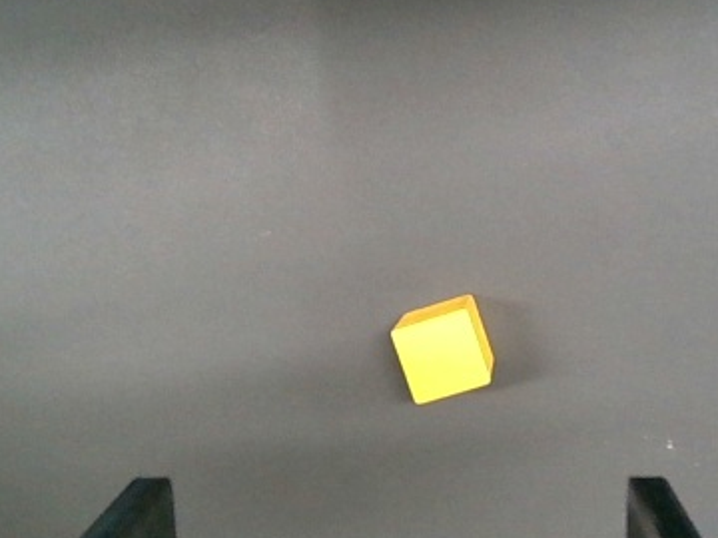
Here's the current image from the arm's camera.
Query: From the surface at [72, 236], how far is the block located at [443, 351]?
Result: around 285 millimeters
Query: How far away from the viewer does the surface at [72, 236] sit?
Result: around 577 millimeters
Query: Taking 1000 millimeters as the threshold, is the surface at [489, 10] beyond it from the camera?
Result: no
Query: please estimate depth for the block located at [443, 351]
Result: around 481 millimeters
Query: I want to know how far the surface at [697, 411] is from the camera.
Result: around 500 millimeters
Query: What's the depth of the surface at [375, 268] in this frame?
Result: around 532 millimeters
